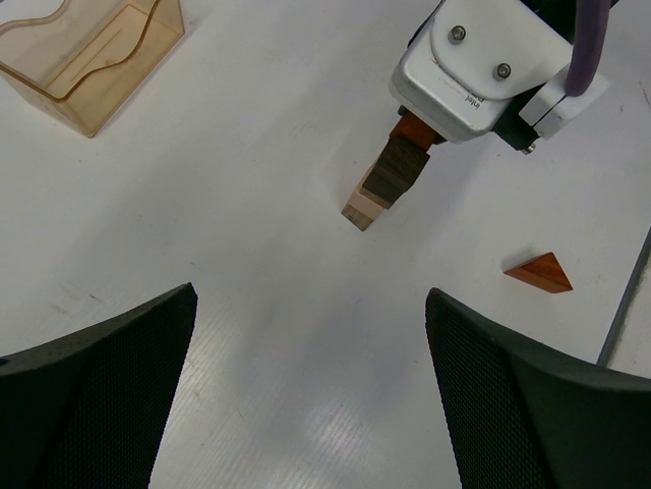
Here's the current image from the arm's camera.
Question: Check which of the red block near column 411, row 129 and point column 331, row 290 is farther from the camera.
1: point column 331, row 290
2: the red block near column 411, row 129
Answer: 1

Question: Camera distance of point column 500, row 37?
1: 28.1 centimetres
2: 13.3 centimetres
3: 3.0 centimetres
4: 6.3 centimetres
Answer: 2

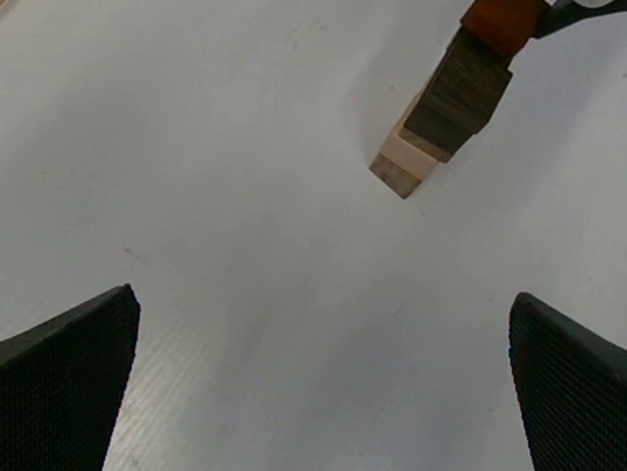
Question: Check which of point column 83, row 356 and point column 255, row 114 is farther from the camera.
1: point column 255, row 114
2: point column 83, row 356
Answer: 1

Question: Camera distance of point column 137, row 218?
1: 36.8 centimetres
2: 19.2 centimetres
3: 5.3 centimetres
4: 10.1 centimetres
Answer: 1

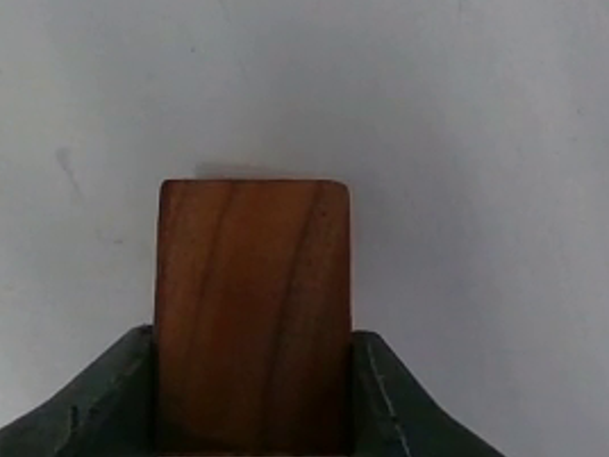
Question: Check which of point column 214, row 333 and point column 528, row 399 is farther from the camera.
1: point column 528, row 399
2: point column 214, row 333
Answer: 1

Question: Camera distance of the reddish-brown block near column 251, row 314?
1: 13.4 centimetres
2: 22.6 centimetres
Answer: 1

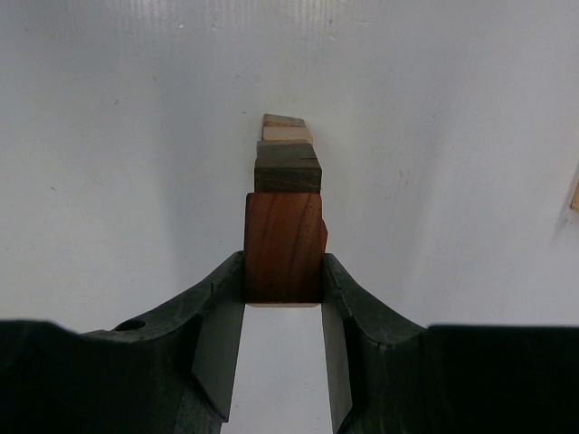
Question: Check which of the dark brown block near column 288, row 170 and point column 194, row 150 is farther from the camera.
1: point column 194, row 150
2: the dark brown block near column 288, row 170
Answer: 1

Question: Camera distance of the reddish-brown block near column 284, row 242?
1: 21.7 centimetres
2: 8.5 centimetres
3: 5.4 centimetres
4: 13.6 centimetres
Answer: 4

